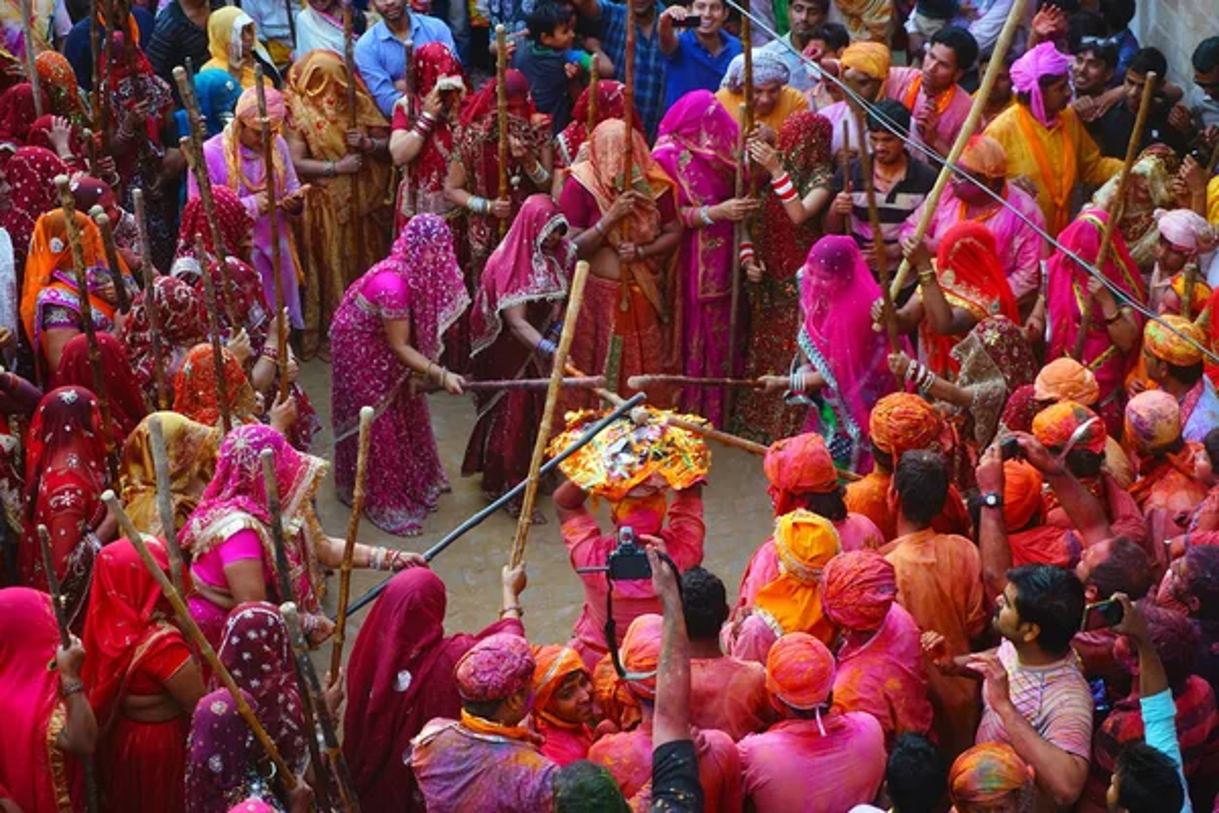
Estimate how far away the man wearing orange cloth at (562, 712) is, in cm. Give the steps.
Opposite edges: (562, 645), (562, 765)
True span ~ 34.7 cm
Span in the image = 765 - 645 = 120 px
Focal length ~ 1670 px
Depth = focal length * true span / span in the image = 1670 * 34.7 / 120 = 482.9 cm
